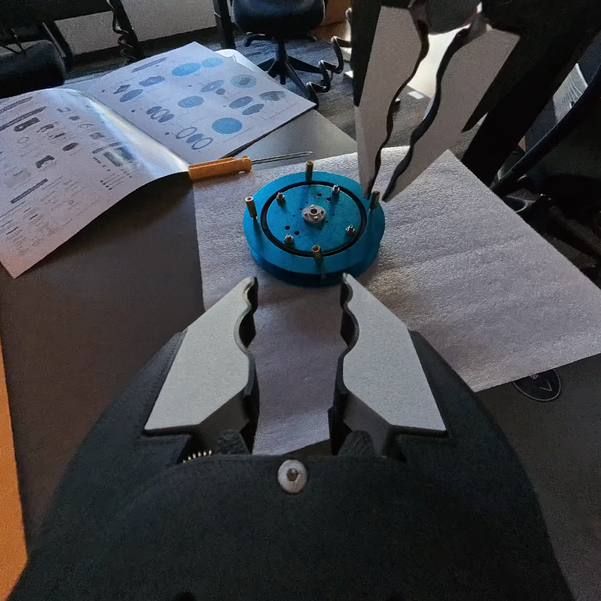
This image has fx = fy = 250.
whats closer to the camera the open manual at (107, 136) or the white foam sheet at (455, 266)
The white foam sheet.
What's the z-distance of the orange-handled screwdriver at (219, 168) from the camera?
0.280 m.
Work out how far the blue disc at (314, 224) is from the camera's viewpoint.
0.211 m.
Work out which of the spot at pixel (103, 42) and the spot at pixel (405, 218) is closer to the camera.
The spot at pixel (405, 218).
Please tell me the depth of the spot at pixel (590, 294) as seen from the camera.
0.201 m.
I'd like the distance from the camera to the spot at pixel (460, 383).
0.073 m.
